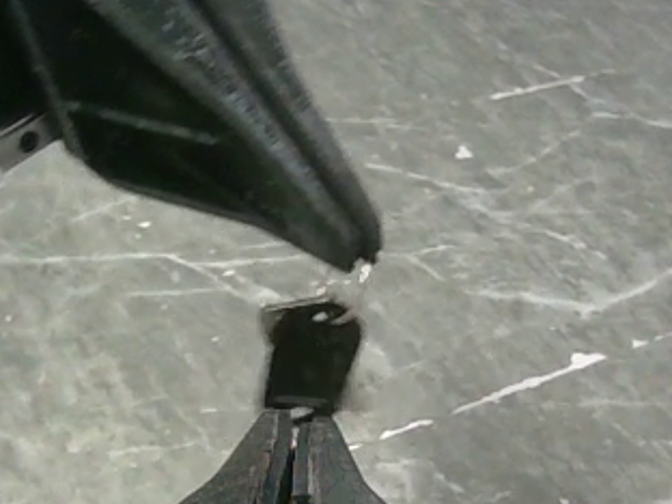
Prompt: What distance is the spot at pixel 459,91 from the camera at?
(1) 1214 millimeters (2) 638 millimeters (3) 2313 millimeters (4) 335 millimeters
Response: 2

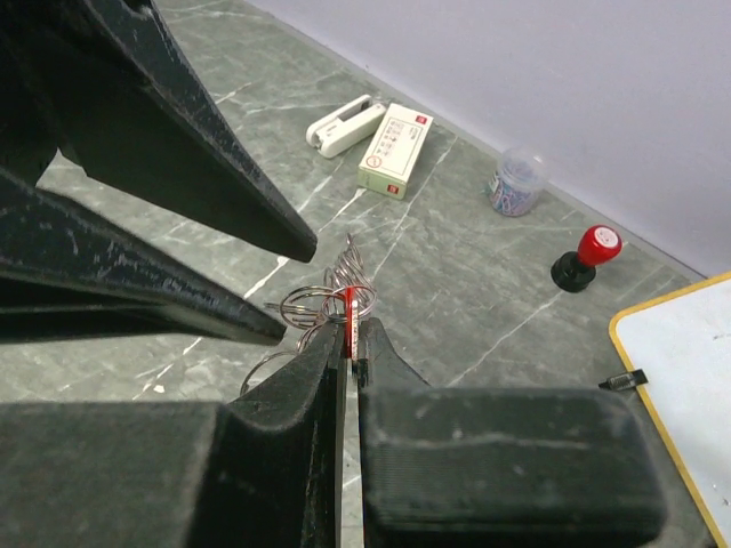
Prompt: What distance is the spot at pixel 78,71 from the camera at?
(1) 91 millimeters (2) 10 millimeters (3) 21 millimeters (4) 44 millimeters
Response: 1

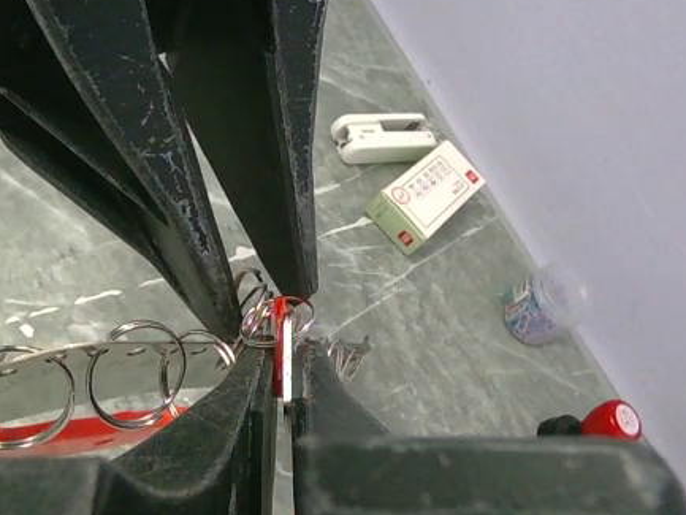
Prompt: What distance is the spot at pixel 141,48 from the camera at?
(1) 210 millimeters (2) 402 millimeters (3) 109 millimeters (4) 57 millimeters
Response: 3

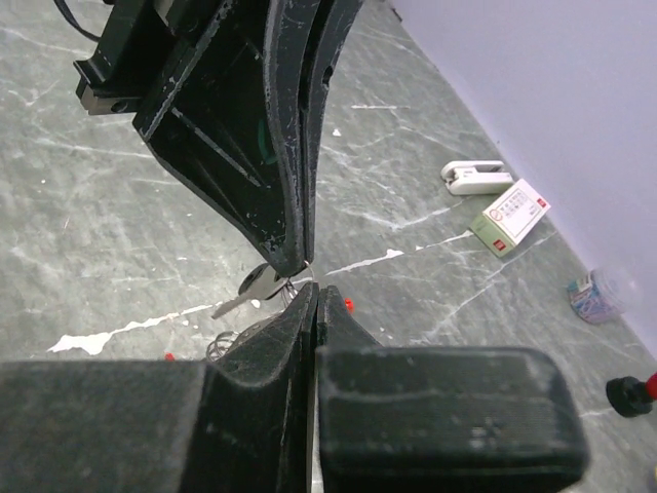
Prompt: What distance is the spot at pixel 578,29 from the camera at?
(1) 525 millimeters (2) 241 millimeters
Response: 1

